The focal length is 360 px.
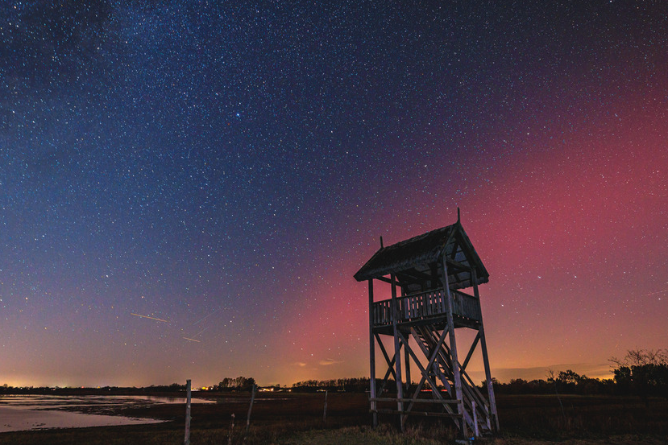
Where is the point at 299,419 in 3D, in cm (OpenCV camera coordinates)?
(-243, 1469, 2600)

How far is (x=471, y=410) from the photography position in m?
14.3

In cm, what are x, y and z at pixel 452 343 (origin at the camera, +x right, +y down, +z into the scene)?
(478, 496, 1404)

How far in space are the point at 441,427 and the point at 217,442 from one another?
30.8ft

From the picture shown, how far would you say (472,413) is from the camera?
1356cm

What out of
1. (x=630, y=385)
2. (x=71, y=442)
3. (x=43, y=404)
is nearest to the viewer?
(x=71, y=442)

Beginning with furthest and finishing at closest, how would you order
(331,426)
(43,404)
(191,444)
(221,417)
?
(43,404)
(221,417)
(331,426)
(191,444)

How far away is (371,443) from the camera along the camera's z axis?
12621mm

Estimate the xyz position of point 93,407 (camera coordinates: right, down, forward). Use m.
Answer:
(-30.77, 24.31, 47.13)

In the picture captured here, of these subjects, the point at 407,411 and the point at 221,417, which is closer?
the point at 407,411

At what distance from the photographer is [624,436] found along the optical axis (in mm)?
14097

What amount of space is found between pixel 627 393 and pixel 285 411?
49761 millimetres

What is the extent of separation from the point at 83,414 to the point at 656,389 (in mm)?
54503

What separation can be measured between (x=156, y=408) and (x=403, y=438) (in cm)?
4339

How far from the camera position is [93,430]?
67.4 ft

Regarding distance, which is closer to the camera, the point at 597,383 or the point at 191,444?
the point at 191,444

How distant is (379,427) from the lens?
1567cm

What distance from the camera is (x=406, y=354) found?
1944 cm

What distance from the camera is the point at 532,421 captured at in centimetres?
1951

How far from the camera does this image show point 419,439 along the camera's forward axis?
42.4 ft

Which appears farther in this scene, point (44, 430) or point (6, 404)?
point (6, 404)

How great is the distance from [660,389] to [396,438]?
31.1 metres

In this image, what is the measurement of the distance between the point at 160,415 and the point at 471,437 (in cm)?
3134
